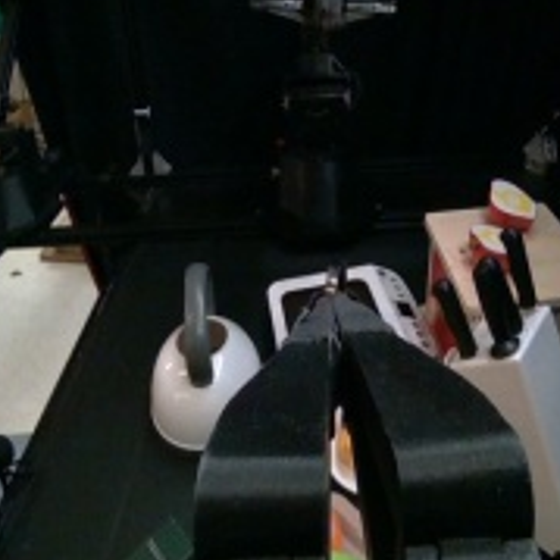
Can you tell if the point at [480, 549] is more than 10cm away from the camera? (Y/N)
Answer: N
Estimate depth: the point at [289, 364].
Answer: 10.3cm
I want the depth gap: how far behind the point at [311, 520] is the point at [233, 1]?
Answer: 76.3cm
If I'm looking through this camera, how far away is the point at [48, 164]?
Answer: 81.6cm
In this picture, how far from the camera is the point at [208, 17]?
Answer: 83.9cm
Kindly provide the distance between the point at [311, 520] and the point at [208, 17].
Answer: 86.0cm
